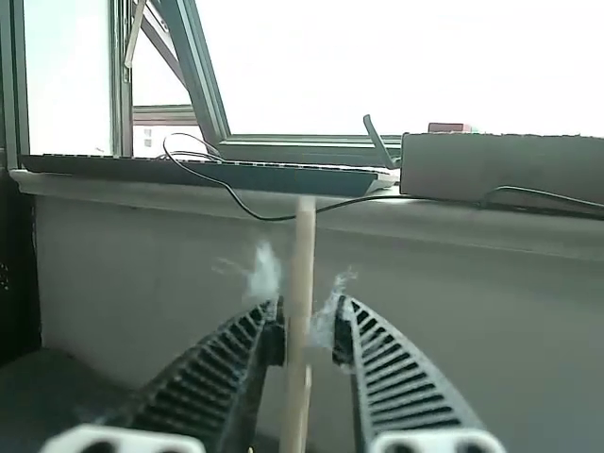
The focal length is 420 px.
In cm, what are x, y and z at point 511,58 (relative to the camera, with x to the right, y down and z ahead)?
(28.8, -24.4, 61.9)

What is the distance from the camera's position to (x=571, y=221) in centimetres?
29.1

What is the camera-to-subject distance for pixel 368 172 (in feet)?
1.21

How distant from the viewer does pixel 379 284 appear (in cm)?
38.8

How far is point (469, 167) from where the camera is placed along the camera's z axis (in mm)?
318

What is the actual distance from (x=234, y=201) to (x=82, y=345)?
0.37 metres

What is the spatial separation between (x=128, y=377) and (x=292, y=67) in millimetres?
584

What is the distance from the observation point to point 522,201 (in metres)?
0.31

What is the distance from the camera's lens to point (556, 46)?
0.58 metres

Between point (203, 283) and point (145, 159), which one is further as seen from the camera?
point (203, 283)

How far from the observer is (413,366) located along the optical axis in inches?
3.73

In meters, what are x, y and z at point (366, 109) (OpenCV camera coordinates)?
(0.094, -0.210, 0.758)

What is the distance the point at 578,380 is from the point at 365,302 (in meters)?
0.18

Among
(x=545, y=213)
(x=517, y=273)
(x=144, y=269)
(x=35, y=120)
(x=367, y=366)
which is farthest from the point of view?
(x=35, y=120)

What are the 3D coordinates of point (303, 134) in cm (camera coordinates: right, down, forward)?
(-2.0, -18.1, 82.9)

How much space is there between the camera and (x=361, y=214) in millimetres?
362

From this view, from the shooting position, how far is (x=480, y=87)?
0.66 meters

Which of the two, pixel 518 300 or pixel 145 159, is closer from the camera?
pixel 518 300

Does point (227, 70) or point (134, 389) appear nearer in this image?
point (134, 389)

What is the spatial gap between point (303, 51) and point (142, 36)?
0.29m

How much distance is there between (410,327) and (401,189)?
0.416 ft

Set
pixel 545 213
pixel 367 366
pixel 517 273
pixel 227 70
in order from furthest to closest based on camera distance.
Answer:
1. pixel 227 70
2. pixel 517 273
3. pixel 545 213
4. pixel 367 366

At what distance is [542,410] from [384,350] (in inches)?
12.35
